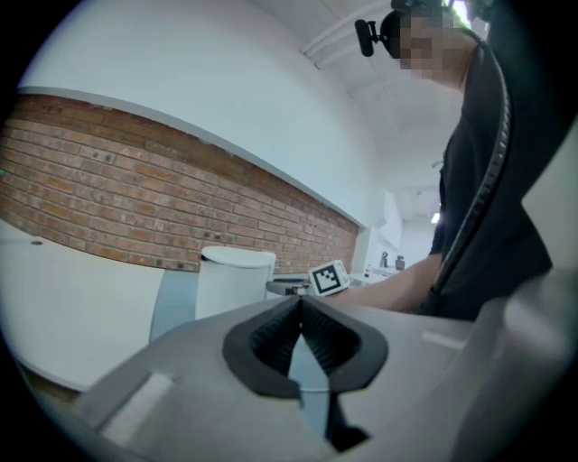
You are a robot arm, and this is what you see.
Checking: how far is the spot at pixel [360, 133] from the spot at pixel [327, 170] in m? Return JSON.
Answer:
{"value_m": 1.19}
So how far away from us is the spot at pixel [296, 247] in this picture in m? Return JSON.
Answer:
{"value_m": 1.10}
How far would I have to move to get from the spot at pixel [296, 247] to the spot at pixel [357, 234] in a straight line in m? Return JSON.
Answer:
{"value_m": 1.29}
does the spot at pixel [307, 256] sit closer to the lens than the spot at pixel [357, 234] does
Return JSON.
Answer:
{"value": true}
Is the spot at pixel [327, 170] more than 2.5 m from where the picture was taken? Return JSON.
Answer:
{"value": false}
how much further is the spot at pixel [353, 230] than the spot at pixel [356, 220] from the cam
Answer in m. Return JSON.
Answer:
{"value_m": 0.26}
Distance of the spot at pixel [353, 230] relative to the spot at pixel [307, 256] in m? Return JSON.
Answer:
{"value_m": 1.01}
